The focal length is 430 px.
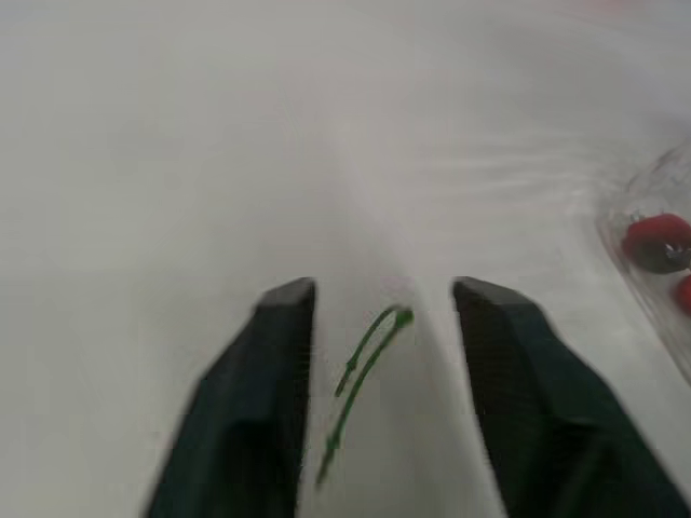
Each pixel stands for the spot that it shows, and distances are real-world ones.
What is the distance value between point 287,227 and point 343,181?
35 millimetres

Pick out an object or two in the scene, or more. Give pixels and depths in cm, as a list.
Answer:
- bare stem [365,368]: 12.1 cm

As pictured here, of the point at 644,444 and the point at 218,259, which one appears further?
the point at 218,259

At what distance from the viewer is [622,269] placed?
0.217m

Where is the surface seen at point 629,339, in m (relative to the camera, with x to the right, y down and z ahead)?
(0.133, 0.038, 0.196)

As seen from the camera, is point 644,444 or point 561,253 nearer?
point 644,444

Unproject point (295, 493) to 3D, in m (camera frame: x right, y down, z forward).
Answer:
(-0.009, 0.040, 0.072)

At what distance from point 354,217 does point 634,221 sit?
18.4 cm

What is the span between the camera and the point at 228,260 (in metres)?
0.134

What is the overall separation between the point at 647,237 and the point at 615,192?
0.169 ft

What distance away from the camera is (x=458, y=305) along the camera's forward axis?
97mm

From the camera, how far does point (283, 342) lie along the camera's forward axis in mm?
69

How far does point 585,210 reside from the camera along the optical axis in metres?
0.232

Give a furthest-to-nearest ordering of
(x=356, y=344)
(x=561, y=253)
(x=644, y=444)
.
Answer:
(x=561, y=253), (x=356, y=344), (x=644, y=444)

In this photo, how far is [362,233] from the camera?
0.159 meters

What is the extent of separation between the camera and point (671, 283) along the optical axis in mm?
220

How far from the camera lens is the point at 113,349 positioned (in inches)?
4.29
